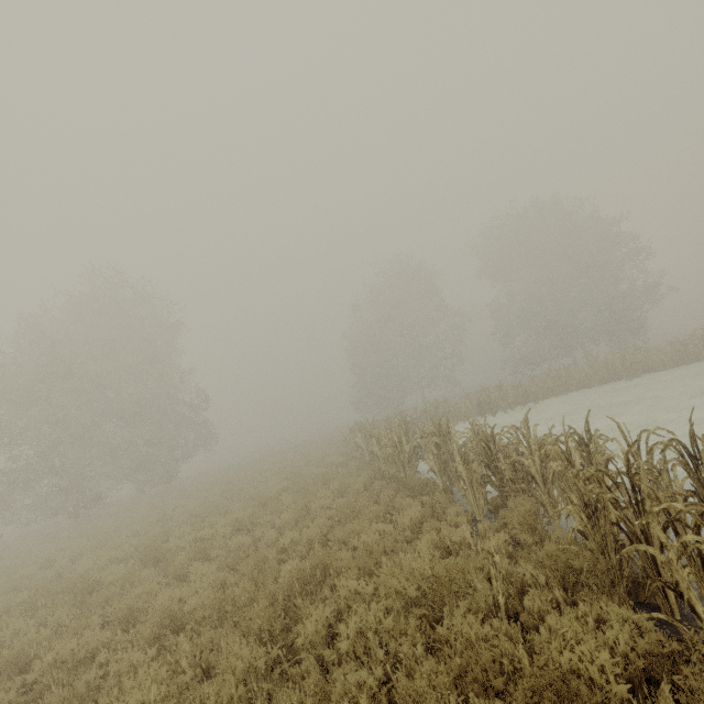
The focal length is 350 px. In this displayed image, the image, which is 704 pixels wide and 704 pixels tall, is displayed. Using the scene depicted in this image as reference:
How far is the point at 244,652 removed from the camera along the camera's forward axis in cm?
391

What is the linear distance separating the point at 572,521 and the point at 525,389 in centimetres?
1853

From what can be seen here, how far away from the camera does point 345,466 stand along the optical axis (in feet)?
50.7

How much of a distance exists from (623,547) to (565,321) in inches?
1261

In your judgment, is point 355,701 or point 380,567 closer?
point 355,701

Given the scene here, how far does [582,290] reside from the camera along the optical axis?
34375 mm

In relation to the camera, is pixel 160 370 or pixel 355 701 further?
pixel 160 370

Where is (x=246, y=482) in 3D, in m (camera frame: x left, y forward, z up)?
(5.84, 19.58, -7.25)

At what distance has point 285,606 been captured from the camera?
17.0 feet

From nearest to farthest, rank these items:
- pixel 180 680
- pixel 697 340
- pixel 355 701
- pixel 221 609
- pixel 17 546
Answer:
pixel 355 701 → pixel 180 680 → pixel 221 609 → pixel 17 546 → pixel 697 340

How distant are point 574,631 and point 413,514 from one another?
13.1 feet

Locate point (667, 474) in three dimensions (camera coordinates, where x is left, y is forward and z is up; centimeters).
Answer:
(-421, 470, -164)

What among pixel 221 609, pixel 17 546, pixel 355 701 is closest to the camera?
pixel 355 701

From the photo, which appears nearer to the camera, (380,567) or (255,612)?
(255,612)

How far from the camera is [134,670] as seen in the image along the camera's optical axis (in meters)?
4.64

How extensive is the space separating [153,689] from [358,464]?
10.3 meters

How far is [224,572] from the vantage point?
22.4ft

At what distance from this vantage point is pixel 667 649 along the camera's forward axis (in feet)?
9.01

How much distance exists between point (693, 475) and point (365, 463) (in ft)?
34.6
